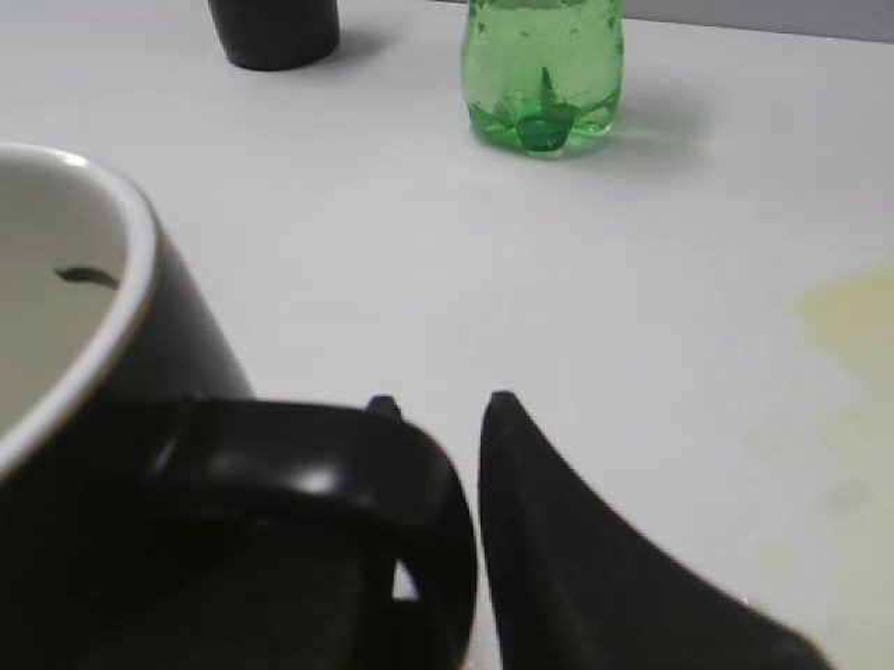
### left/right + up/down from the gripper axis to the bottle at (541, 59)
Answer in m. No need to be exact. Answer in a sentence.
To center the bottle at (541, 59) on the tool axis, the gripper moves 0.04 m to the right and 0.05 m up.

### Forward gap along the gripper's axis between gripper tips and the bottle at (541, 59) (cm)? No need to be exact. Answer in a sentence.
The remaining forward travel before the fingers are even with the bottle at (541, 59) is 14 cm.

